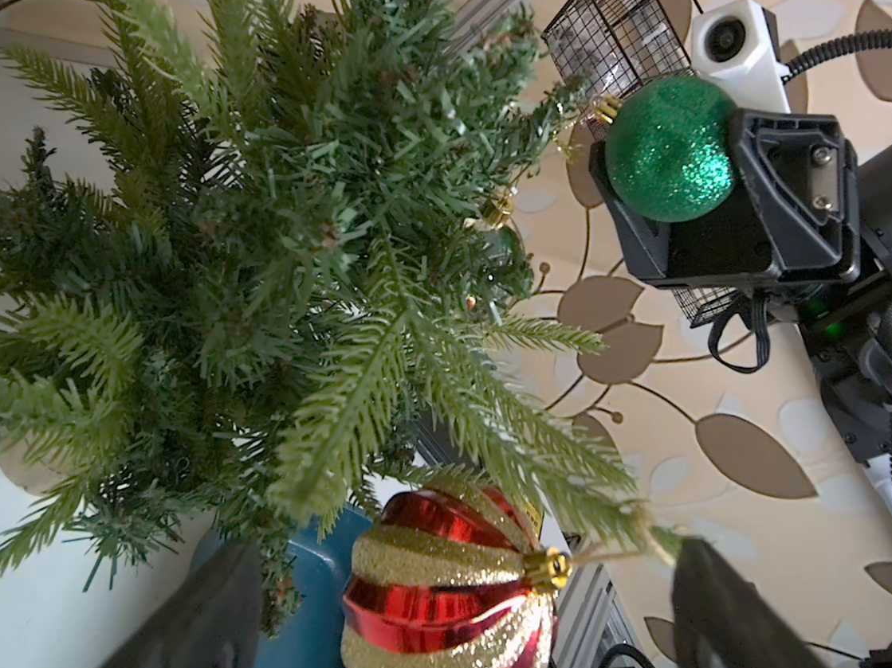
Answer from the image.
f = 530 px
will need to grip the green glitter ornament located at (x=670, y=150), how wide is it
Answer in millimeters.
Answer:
51 mm
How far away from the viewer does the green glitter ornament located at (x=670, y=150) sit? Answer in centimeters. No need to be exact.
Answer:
23 cm
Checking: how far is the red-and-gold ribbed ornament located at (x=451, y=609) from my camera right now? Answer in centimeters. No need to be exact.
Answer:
16 cm
